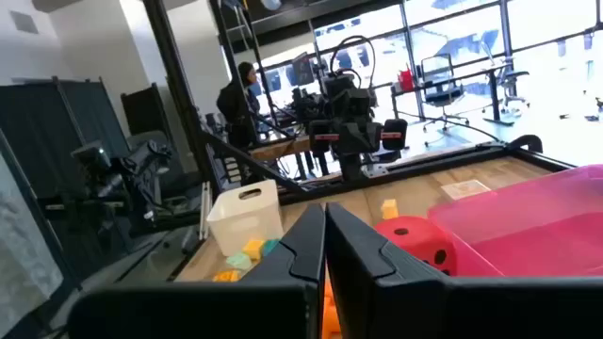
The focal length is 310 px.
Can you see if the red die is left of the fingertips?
No
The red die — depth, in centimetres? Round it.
35 cm
